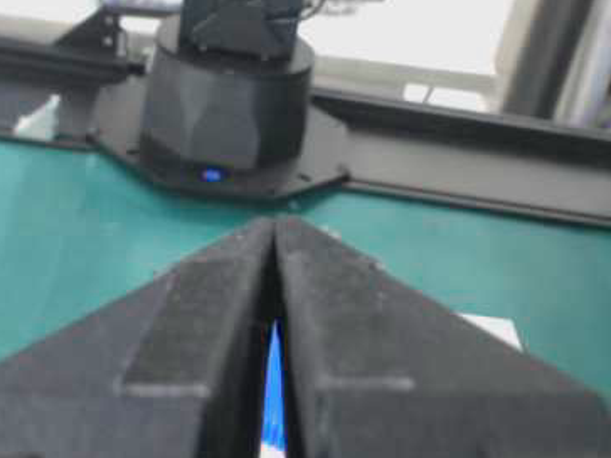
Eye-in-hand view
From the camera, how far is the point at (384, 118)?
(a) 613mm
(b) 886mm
(b) 886mm
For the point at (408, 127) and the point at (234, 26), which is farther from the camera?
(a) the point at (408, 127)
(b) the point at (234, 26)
(a) the point at (408, 127)
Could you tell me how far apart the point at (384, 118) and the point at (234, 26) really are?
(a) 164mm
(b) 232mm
(b) 232mm
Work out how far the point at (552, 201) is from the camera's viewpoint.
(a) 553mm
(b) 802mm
(b) 802mm
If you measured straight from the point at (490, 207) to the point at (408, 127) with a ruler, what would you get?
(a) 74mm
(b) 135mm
(b) 135mm
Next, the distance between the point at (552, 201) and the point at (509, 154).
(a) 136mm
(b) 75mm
(b) 75mm
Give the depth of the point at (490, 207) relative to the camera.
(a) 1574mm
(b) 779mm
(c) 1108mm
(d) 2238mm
(b) 779mm
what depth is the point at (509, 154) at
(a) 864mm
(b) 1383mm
(a) 864mm
